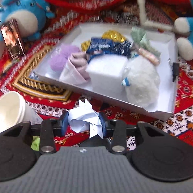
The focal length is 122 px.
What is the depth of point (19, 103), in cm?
16.8
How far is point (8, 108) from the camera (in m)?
0.18
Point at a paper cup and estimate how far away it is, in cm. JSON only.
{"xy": [8, 109], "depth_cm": 18.1}
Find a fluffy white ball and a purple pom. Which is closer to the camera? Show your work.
Fluffy white ball: at (142, 85), depth ≈ 16.4 cm
Purple pom: at (60, 57), depth ≈ 27.2 cm
Depths: 16.4 < 27.2
Closer to the camera: fluffy white ball
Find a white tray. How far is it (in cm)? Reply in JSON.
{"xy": [170, 98], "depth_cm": 17.6}
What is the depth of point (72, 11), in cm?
43.6
